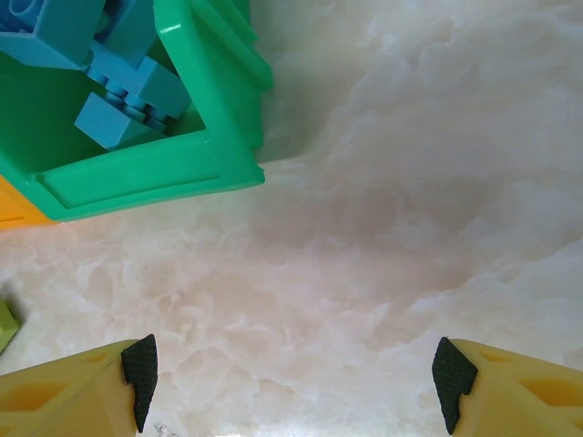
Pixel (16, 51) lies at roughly 0.131 meters from the camera.
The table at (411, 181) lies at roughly 0.152 meters from the camera.
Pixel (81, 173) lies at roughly 0.161 meters from the camera.
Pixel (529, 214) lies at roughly 0.135 meters from the camera.
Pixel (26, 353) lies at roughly 0.232 meters from the camera.
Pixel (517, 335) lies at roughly 0.133 meters from the camera.
